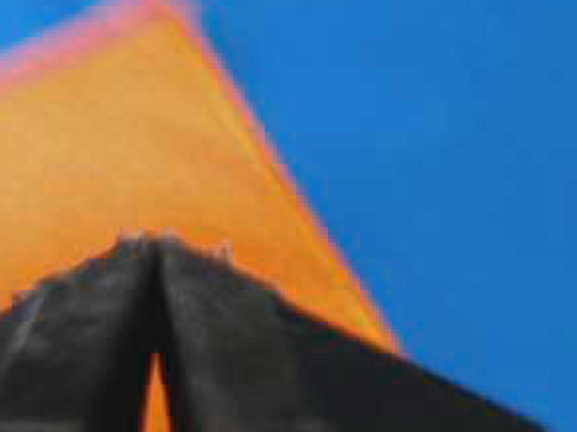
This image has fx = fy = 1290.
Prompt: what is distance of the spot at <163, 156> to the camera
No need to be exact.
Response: About 417 mm.

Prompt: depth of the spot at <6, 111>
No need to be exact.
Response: About 431 mm.

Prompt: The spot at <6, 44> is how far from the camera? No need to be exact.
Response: About 453 mm.

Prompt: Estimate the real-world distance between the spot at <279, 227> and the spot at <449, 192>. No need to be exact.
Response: About 56 mm.

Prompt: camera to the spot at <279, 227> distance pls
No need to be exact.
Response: About 400 mm.

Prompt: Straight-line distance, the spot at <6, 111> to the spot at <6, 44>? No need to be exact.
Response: About 34 mm.

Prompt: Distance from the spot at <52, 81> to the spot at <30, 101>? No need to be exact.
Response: About 11 mm.

